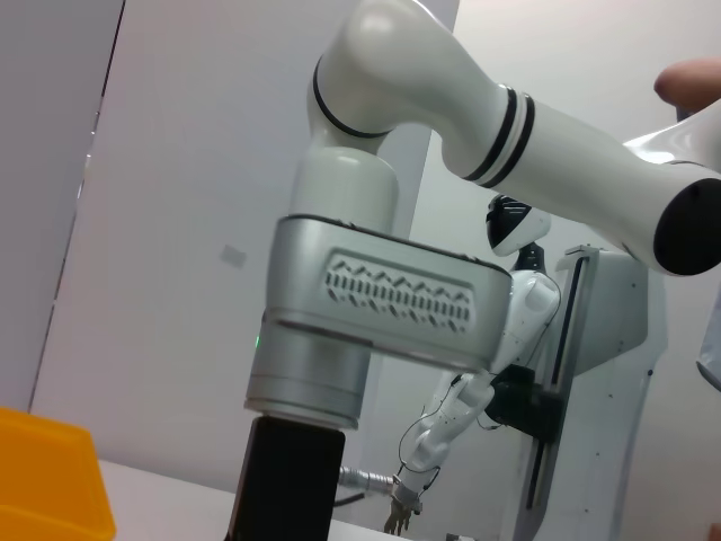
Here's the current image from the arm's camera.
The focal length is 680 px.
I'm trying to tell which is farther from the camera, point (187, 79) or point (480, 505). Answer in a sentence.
Point (480, 505) is further away.
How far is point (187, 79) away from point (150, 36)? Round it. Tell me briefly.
Estimated: 7 cm.
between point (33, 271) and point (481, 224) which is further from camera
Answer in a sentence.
It would be point (481, 224).
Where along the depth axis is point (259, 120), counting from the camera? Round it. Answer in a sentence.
The depth is 83 cm.
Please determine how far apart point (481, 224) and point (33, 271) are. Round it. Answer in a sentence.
My estimate is 198 cm.
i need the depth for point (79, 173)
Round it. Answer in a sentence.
It's 82 cm away.
